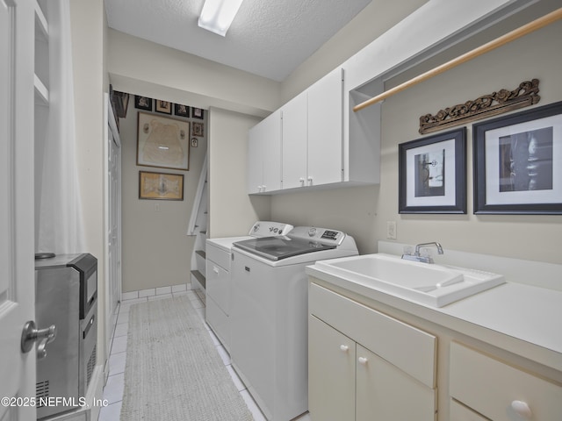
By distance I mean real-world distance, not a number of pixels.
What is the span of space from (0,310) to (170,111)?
3.49m

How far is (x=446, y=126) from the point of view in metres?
1.35

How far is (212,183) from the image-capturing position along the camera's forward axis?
2654 mm

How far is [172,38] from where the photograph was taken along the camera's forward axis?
209cm

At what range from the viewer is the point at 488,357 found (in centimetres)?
67

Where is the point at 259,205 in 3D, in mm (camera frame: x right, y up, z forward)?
(-267, 60, 2977)

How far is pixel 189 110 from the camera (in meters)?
3.56

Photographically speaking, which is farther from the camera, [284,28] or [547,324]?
[284,28]

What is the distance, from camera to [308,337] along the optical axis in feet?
4.40

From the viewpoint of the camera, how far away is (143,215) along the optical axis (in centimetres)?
336

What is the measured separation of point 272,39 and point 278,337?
237 cm

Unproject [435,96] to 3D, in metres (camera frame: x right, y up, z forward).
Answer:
(0.90, 0.67, 1.41)

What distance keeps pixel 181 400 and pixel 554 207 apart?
2293 mm

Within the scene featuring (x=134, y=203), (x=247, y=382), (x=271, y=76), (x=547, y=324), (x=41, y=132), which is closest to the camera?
(x=547, y=324)

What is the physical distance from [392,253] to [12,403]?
5.70 feet

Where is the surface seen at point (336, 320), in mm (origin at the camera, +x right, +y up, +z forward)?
(268, -530, 1154)

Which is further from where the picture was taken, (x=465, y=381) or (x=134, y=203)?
(x=134, y=203)

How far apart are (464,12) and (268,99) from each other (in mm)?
2006

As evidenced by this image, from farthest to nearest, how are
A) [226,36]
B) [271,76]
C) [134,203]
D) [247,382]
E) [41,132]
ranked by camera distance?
[134,203]
[271,76]
[226,36]
[247,382]
[41,132]

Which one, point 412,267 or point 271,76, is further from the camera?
point 271,76

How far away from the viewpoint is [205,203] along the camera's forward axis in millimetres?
3764

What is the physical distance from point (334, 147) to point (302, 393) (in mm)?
1589

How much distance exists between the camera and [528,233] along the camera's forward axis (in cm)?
106
